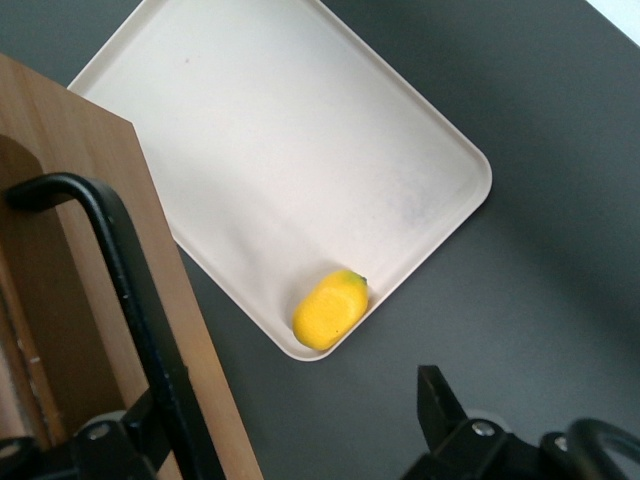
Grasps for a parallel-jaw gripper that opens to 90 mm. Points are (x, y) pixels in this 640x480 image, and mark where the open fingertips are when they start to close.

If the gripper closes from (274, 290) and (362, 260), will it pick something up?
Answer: No

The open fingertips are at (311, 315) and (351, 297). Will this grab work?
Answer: No

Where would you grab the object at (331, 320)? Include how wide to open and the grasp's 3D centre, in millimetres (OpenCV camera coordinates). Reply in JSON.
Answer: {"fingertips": [[305, 280], [359, 331]], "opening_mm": 71, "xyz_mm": [8, 63, 371]}

